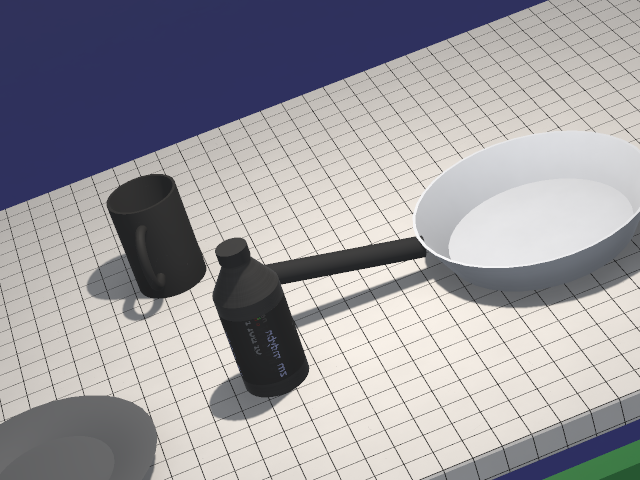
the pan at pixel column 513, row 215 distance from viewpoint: 1.82 metres
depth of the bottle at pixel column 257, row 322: 1.63 metres
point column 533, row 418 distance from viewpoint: 1.55 metres
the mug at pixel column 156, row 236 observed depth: 1.84 metres
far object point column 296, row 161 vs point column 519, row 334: Point column 296, row 161
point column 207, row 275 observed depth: 1.89 metres
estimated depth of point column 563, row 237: 1.76 metres
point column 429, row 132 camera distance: 2.02 metres
